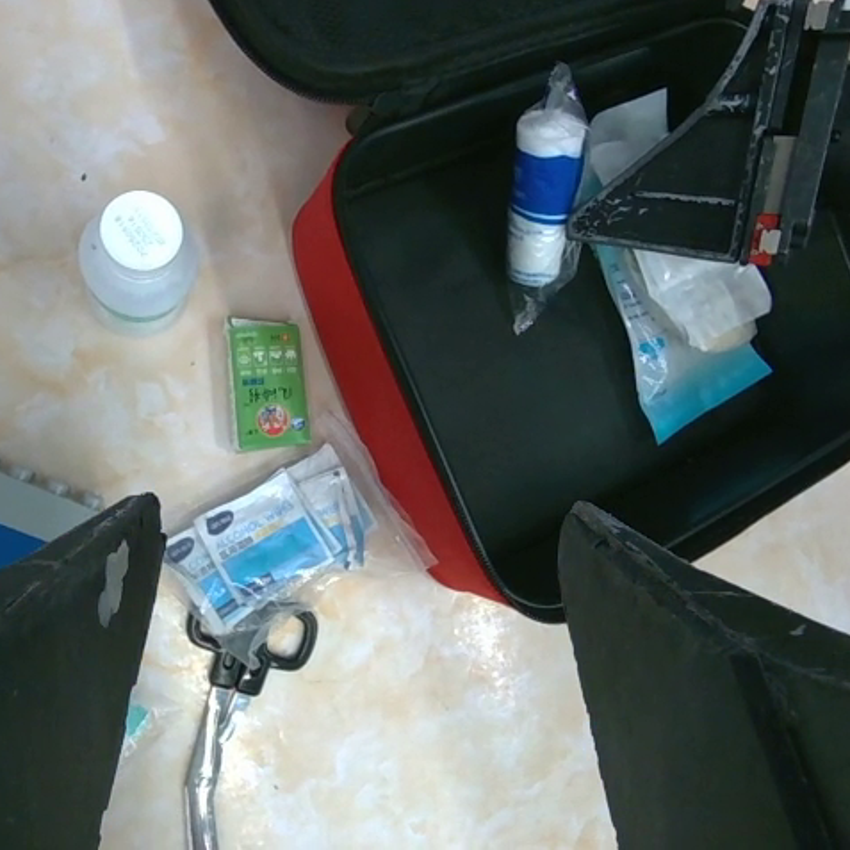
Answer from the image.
<question>Stitching this image onto the right end of a panorama, would the small green box at (269, 400) sit nearer the stitch line than the far edge?
a. no
b. yes</question>
<answer>b.</answer>
<question>To stack the white bottle at (138, 253) on top of the kit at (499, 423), which way across the picture must the white bottle at (138, 253) be moved, right or left?
a. left
b. right</question>
<answer>b.</answer>
<question>With a barrier placed midway between the kit and the white bottle at (138, 253), which side of it in the image, right or left, would the arm reach to grab the white bottle at (138, 253)?
a. left
b. right</question>
<answer>a.</answer>
<question>For an observer way out past the white bottle at (138, 253) and the kit, facing the camera, which would be the background object, the kit or the white bottle at (138, 253)?
a. the kit
b. the white bottle</question>
<answer>b.</answer>
<question>Turning the image 90 degrees clockwise, in which half would the small green box at (269, 400) land, bottom or top?
a. top
b. bottom</question>
<answer>a.</answer>
<question>Ranked by vertical place in the image, with rank 1 nearest the top edge, which of the kit or the white bottle at (138, 253) has the lower-numbered rank?
a. the white bottle
b. the kit</question>
<answer>a.</answer>
